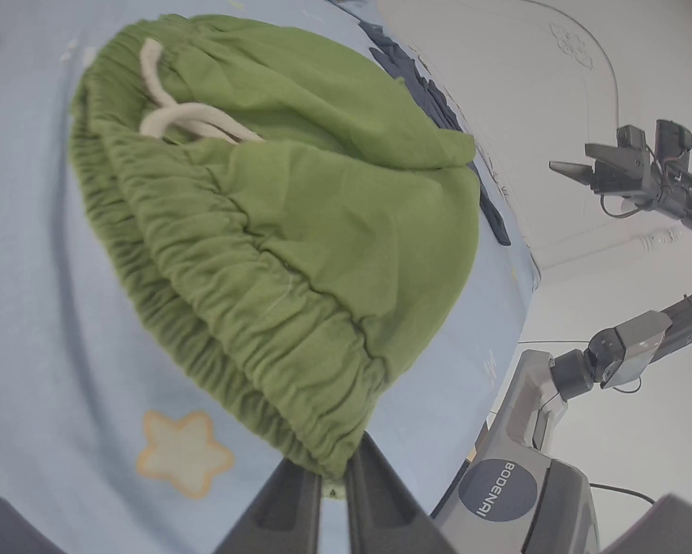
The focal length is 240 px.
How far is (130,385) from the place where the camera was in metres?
0.062

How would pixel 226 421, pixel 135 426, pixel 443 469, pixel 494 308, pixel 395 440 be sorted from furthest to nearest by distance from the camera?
pixel 494 308
pixel 443 469
pixel 395 440
pixel 226 421
pixel 135 426

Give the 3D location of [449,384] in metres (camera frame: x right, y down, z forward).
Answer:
(0.091, 0.090, 0.187)

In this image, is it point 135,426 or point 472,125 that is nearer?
point 135,426

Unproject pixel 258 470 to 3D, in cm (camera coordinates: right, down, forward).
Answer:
(-3.7, 8.1, 7.8)

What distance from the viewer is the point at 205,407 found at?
7.7 cm

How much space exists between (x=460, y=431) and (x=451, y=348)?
3.03 inches

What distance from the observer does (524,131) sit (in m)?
0.680

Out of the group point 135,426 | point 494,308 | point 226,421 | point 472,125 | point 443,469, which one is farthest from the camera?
point 472,125

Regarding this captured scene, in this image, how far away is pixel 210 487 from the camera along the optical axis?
0.064m

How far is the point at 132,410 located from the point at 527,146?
1.070 meters

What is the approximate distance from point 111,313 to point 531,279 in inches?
34.72

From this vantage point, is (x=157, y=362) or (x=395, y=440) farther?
(x=395, y=440)

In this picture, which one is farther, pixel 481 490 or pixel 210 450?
pixel 481 490

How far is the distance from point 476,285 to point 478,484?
0.754 feet

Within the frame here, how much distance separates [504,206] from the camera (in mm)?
693

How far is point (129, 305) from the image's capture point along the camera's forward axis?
0.071 metres

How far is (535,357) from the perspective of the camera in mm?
381

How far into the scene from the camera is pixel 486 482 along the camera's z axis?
16.2 centimetres

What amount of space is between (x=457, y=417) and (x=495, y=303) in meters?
0.217

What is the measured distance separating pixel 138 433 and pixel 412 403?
158 millimetres

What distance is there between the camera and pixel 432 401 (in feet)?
0.544

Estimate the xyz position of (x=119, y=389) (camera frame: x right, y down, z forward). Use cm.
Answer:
(-8.1, 3.8, 5.9)
